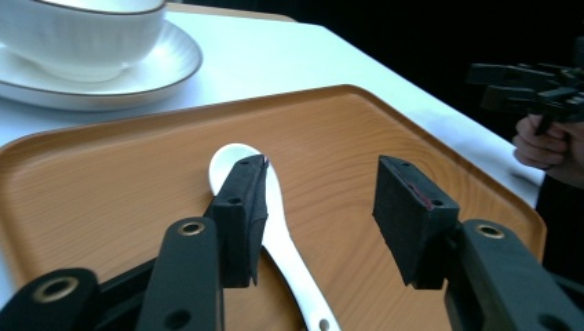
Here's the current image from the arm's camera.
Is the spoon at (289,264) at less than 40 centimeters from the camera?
yes

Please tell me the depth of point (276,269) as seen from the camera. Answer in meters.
0.196 meters

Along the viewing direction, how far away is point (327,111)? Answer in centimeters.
37.8 centimeters

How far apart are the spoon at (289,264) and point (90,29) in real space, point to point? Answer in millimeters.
225 millimeters

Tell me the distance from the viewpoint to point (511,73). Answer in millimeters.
361 millimeters

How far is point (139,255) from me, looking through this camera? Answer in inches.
7.2 inches

